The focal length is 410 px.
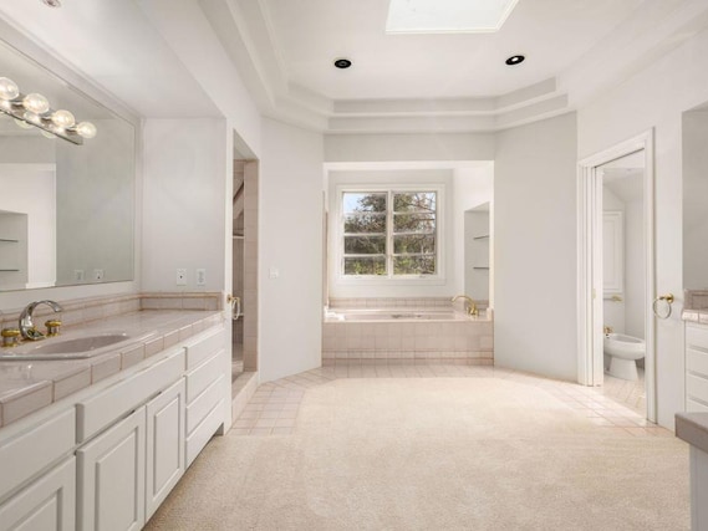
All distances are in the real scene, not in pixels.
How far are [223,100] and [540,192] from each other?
10.2ft

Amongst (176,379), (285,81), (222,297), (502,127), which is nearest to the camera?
(176,379)

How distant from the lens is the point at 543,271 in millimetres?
4109

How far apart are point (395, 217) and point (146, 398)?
4.76m

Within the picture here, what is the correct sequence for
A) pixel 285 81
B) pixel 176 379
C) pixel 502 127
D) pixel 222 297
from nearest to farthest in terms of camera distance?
pixel 176 379, pixel 222 297, pixel 285 81, pixel 502 127

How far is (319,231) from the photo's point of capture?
14.1 ft

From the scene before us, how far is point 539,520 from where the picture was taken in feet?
6.00

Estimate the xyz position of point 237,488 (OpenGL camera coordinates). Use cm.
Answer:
(-59, -113, -203)

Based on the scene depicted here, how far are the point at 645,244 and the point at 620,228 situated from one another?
213 cm

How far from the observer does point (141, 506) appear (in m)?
1.50

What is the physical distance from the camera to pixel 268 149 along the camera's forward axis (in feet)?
12.8

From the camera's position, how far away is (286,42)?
3.04m

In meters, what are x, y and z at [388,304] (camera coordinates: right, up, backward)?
(0.49, -0.55, -5.81)

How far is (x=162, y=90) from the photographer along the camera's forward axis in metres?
2.27

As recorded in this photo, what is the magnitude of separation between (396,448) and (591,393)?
7.01 ft

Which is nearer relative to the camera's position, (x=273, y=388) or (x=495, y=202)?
(x=273, y=388)

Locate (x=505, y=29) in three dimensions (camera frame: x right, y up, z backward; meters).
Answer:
(1.08, 1.69, -2.95)

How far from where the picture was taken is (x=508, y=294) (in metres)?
4.41

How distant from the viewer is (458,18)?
284 cm

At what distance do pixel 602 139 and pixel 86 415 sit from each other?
13.1ft

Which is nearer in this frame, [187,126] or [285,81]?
[187,126]

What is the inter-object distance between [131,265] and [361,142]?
9.25ft

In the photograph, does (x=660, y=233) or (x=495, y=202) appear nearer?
(x=660, y=233)
